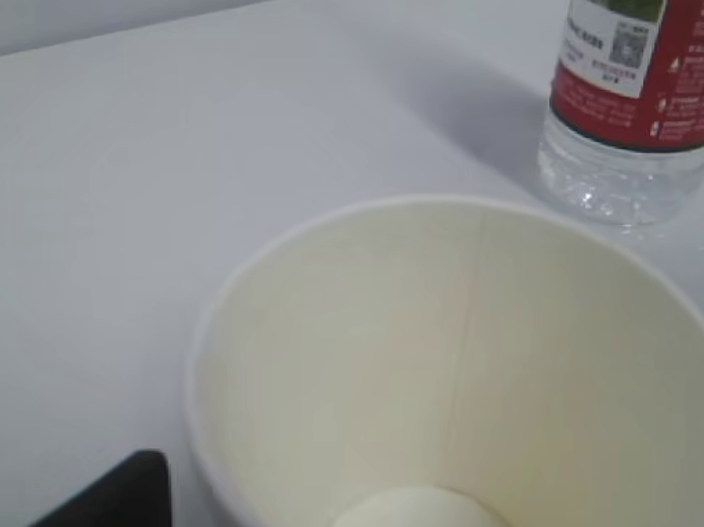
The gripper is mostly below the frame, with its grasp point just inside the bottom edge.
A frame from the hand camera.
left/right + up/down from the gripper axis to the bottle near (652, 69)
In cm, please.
It's 8.0 centimeters right and 6.9 centimeters up in the gripper's frame.
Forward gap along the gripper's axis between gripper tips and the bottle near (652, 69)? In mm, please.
132 millimeters more.
